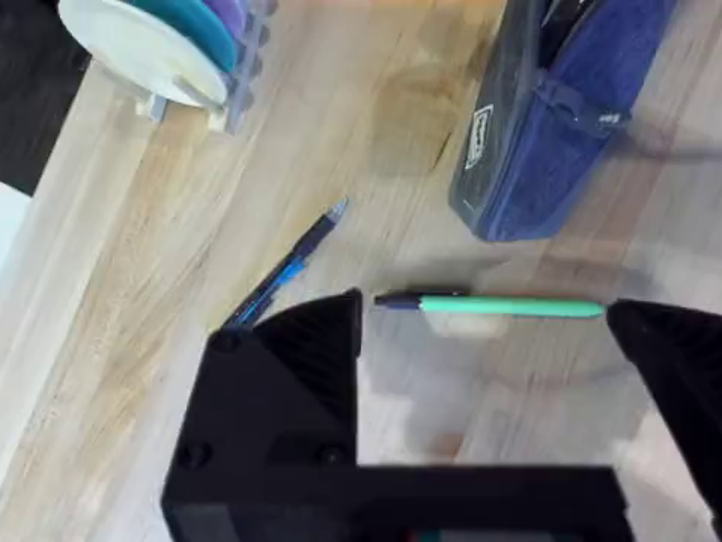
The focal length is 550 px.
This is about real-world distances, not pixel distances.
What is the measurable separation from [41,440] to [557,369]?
1.309ft

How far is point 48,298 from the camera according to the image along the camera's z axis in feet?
1.488

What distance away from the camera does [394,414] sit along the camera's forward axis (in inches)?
14.62

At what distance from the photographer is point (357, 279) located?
0.389 metres

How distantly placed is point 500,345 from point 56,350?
1.149 ft

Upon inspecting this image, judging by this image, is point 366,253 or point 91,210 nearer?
point 366,253

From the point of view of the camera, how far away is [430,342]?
0.371 m

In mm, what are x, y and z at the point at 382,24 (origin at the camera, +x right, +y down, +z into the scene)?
(16, -182, 407)

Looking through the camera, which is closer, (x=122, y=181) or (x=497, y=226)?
(x=497, y=226)

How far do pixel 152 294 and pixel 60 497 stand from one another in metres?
0.175

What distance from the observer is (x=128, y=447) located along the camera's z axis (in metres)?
0.419

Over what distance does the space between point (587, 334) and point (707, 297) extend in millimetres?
73

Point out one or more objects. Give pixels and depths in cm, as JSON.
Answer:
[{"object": "dark blue pen", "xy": [286, 271], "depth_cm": 39.5}, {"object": "bright green pen", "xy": [510, 307], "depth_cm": 35.2}]

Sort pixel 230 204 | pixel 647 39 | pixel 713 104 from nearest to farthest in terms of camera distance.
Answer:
pixel 647 39
pixel 713 104
pixel 230 204

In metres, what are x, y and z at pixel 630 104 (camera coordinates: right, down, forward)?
(0.162, -0.099, 0.329)

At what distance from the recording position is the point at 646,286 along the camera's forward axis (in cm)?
34.2

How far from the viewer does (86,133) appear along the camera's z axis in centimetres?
46.3

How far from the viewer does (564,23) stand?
286 mm
